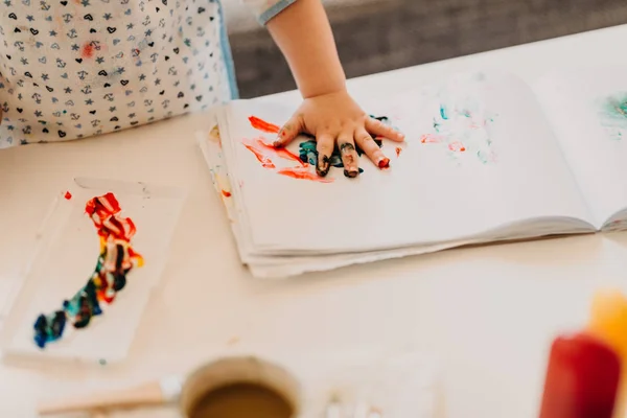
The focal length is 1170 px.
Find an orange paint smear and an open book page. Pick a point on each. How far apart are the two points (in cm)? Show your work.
Orange paint smear: pixel (303, 175), depth ≈ 100.6 cm
Open book page: pixel (426, 175), depth ≈ 100.1 cm
Offset in the image plane ≈ 10.5 cm
Depth offset = 100.6 - 100.1 = 0.5 cm
Total distance = √(offset in the image plane² + depth offset²) = √(10.5² + 0.5²) = 10.5 cm
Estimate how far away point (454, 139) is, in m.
1.04
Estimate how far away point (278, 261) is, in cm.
93.3
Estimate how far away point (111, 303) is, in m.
0.91
